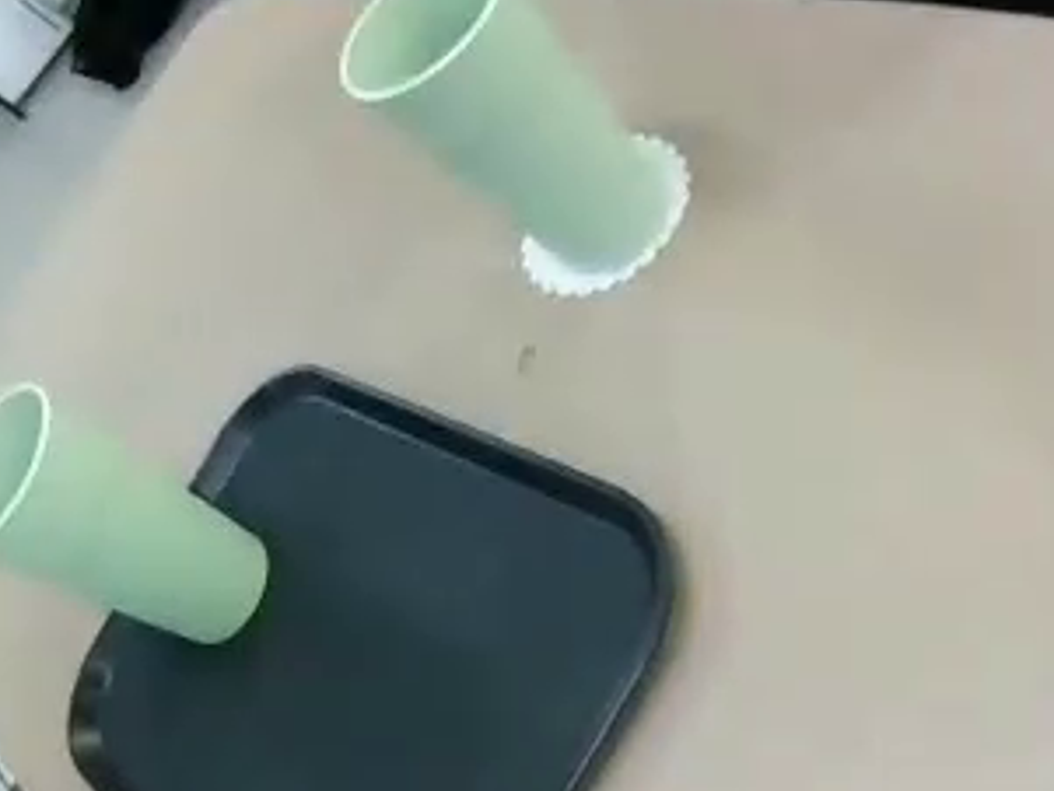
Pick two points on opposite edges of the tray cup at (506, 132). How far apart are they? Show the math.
Real size ≈ 7.1 cm
Opposite edges: (463, 177), (576, 63)
Size in the image = √((576 − 463)² + (177 − 63)²) = 161 px
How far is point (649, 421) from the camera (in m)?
0.550
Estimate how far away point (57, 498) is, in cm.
55.8
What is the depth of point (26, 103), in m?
3.884
